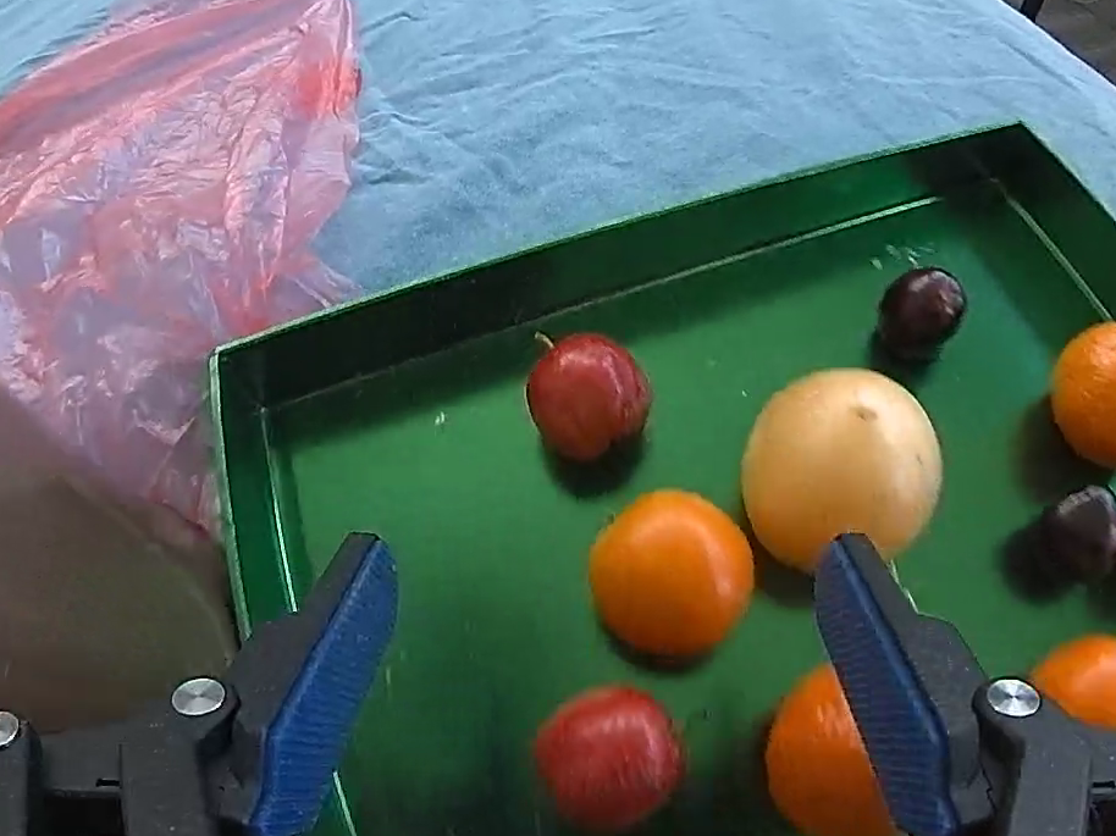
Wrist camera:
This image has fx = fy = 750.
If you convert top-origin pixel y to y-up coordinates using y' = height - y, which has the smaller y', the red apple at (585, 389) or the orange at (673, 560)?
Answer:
the orange
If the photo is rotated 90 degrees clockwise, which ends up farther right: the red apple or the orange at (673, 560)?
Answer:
the red apple
